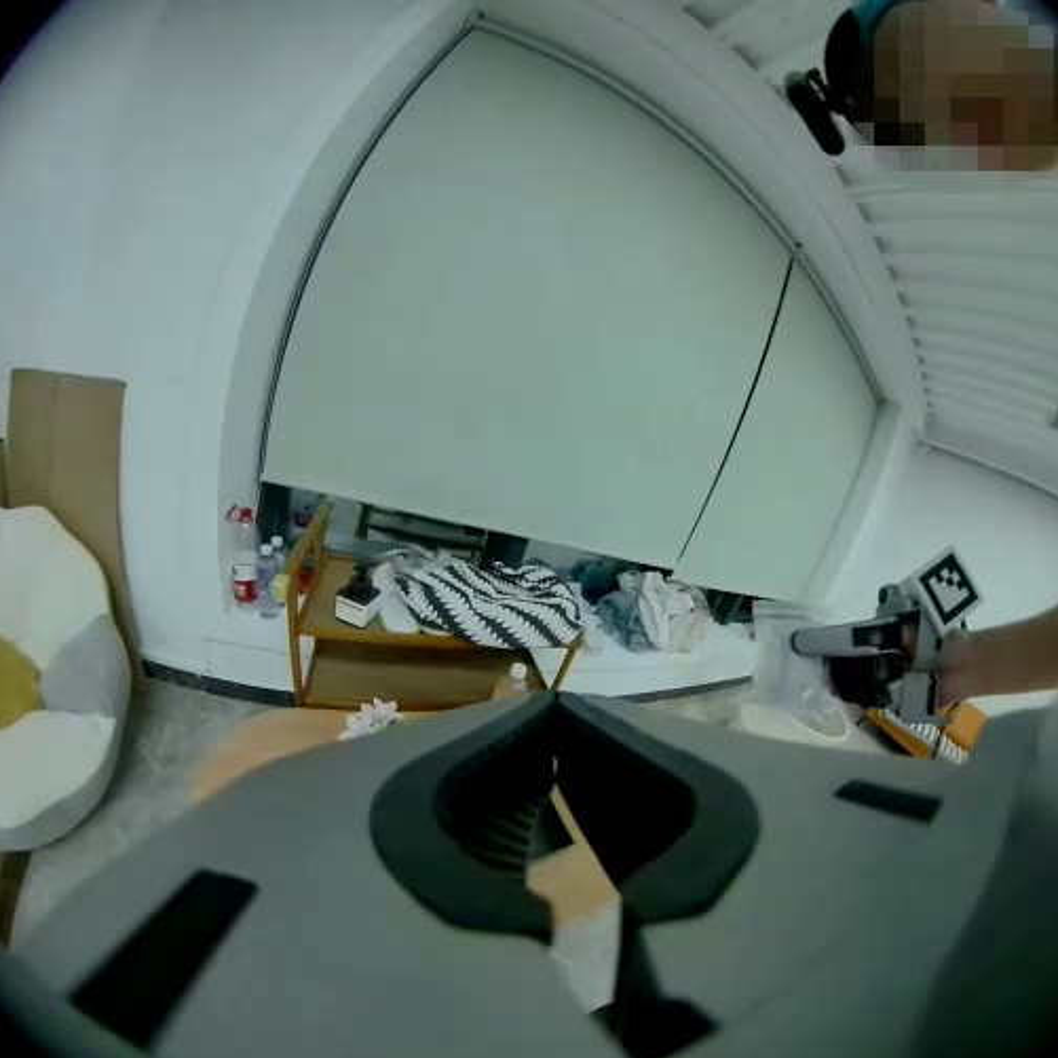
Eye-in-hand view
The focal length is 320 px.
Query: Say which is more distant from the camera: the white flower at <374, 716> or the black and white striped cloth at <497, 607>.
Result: black and white striped cloth
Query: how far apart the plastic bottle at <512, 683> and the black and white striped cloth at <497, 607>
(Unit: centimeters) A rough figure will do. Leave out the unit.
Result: 17
